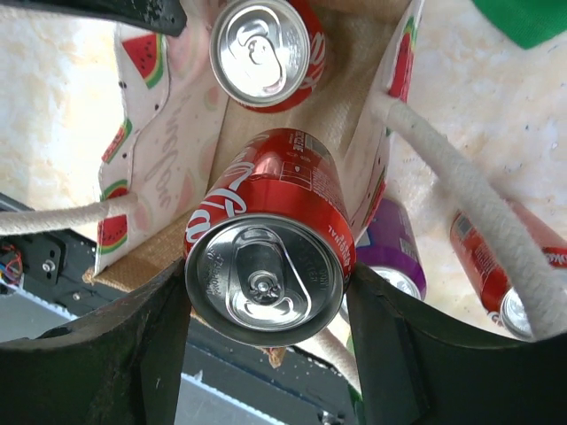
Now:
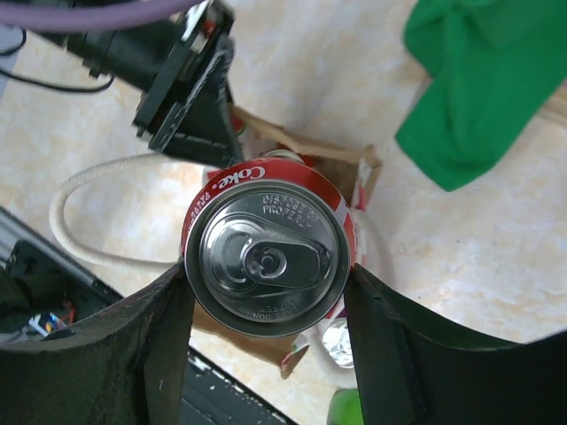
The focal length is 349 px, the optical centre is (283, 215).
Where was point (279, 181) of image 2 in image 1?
moved
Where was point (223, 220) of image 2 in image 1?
moved
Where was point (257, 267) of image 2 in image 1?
moved
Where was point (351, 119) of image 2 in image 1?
out of view
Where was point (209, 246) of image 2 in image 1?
moved
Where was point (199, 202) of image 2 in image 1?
moved
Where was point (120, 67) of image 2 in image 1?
moved
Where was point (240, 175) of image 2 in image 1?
moved
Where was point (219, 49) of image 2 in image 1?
moved
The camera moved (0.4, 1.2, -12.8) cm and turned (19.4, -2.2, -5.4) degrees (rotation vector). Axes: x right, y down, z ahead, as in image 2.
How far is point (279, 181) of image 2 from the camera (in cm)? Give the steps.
Same point in image 1: it moved, so can't triangulate
Depth ≈ 11.5 cm
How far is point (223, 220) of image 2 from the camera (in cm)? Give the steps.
Same point in image 1: it moved, so can't triangulate
Depth ≈ 11.7 cm
